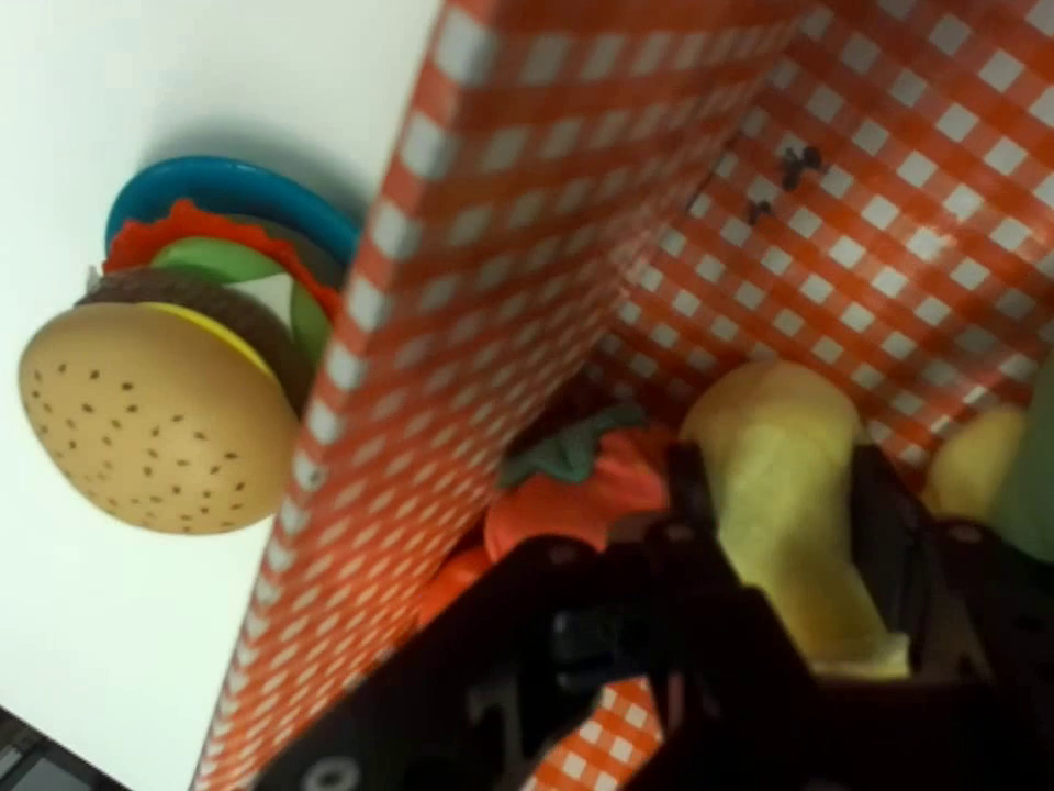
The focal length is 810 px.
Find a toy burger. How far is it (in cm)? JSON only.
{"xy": [168, 369], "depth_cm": 16.8}
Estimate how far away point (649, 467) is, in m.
0.176
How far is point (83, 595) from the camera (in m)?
0.374
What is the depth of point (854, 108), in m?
0.154
